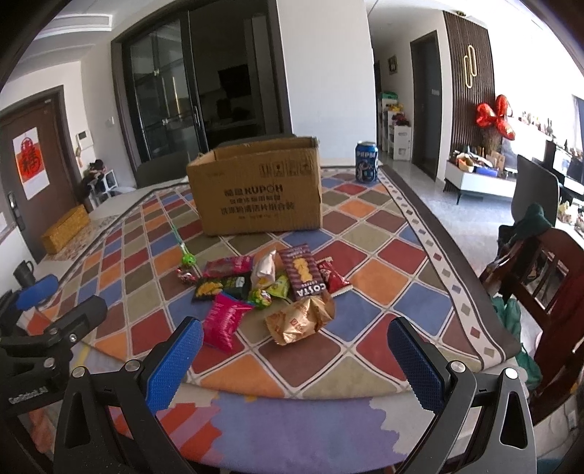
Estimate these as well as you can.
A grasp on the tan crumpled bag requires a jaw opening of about 3.9 centimeters.
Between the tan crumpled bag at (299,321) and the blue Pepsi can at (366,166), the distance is 47.6 centimeters.
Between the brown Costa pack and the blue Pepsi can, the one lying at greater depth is the blue Pepsi can.
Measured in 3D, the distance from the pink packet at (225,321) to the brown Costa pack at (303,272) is 12.0 centimeters.
